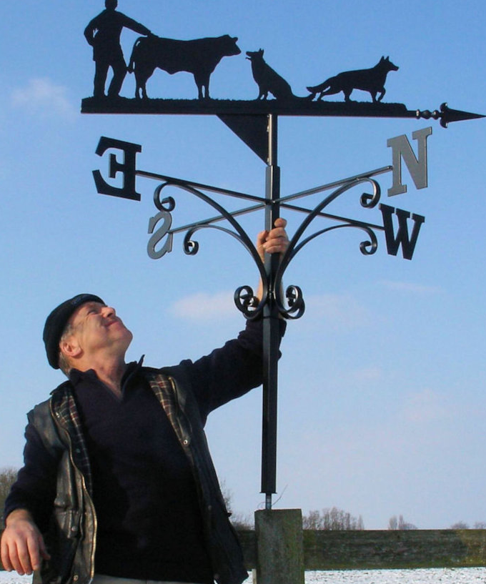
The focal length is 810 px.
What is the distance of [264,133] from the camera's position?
9.33 ft

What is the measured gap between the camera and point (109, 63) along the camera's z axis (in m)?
2.79

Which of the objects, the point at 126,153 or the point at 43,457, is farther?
the point at 126,153

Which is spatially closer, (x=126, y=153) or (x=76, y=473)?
(x=76, y=473)

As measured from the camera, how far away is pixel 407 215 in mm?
2793

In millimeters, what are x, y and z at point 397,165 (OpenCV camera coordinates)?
(494, -406, 2584)

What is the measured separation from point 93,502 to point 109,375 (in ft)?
1.26

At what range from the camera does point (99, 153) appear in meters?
2.53

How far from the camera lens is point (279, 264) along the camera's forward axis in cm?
255

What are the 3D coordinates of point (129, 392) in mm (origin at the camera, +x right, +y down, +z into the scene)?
(-315, 279, 2236)

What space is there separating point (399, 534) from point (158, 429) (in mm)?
774

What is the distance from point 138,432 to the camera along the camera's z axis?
2.12 metres

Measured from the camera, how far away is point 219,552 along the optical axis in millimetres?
2068

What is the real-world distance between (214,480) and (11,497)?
1.71 ft

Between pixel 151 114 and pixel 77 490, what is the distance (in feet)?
4.35

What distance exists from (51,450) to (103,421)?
0.15m

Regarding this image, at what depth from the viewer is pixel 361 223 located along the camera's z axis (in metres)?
2.71

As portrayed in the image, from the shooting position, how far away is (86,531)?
6.54 feet

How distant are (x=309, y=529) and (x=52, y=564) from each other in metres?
0.73

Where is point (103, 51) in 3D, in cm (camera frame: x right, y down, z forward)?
(-48, -83, 280)
